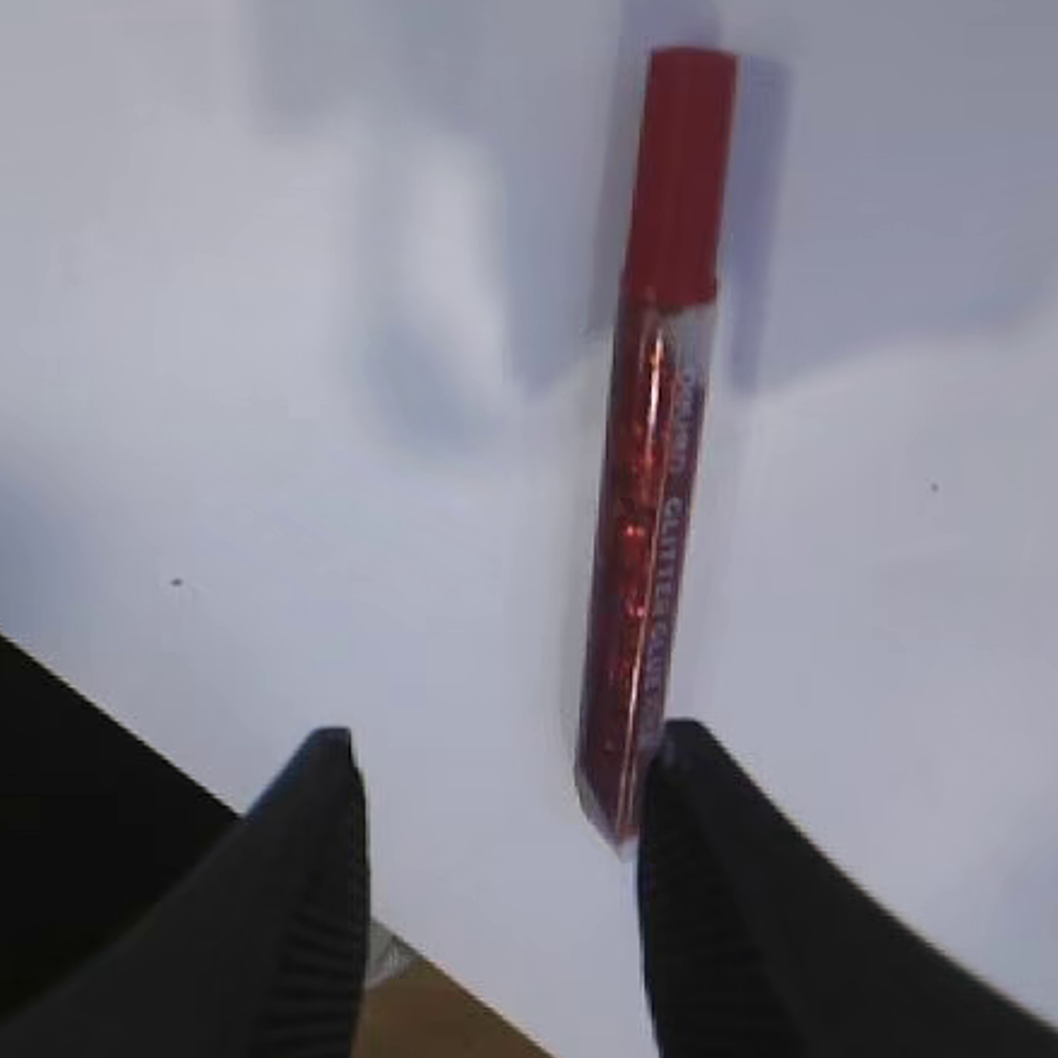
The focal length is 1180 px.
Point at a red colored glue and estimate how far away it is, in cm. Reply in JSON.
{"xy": [648, 458], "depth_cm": 18.0}
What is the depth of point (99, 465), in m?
0.211
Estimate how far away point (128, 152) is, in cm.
18.7
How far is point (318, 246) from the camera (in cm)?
18.8
